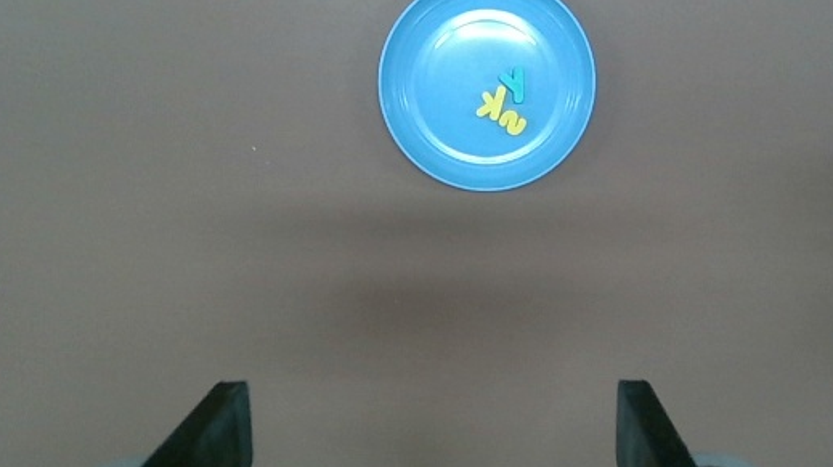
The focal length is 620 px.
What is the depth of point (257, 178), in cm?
60.0
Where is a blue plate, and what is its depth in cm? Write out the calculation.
Pixel: (487, 79)
Opposite edges: (379, 81), (594, 81)
Apparent span = 594 - 379 = 215 px
Actual span ~ 19.7 cm
Distance from the camera = focal length * actual span / apparent span = 620 * 19.7 / 215 = 56.8 cm
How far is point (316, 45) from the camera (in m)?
0.581
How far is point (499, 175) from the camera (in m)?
0.588
